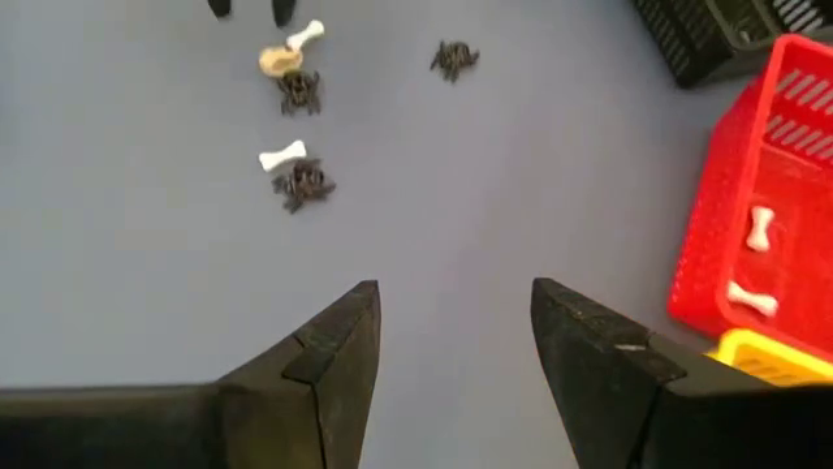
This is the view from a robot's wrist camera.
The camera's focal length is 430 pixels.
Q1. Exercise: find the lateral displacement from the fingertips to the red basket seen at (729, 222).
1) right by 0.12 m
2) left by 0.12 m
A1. 1)

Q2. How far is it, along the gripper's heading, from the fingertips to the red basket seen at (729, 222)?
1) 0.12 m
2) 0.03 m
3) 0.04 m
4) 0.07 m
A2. 4)

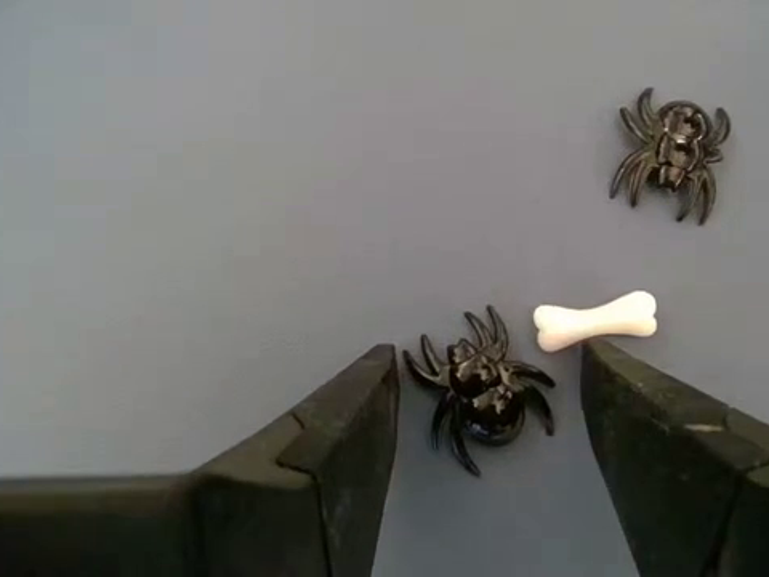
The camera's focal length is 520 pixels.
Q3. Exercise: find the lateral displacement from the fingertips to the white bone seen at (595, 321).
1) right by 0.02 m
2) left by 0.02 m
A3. 1)

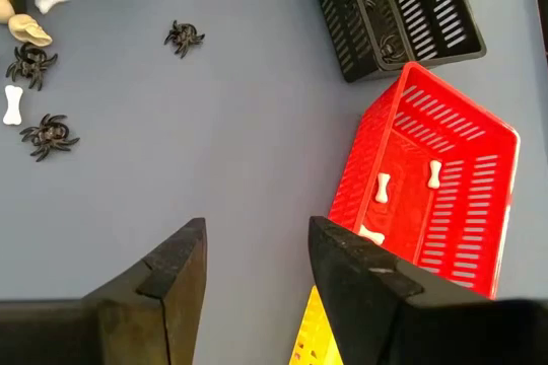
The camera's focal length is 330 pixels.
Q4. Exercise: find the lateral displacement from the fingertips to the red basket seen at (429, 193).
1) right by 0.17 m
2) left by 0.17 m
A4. 1)

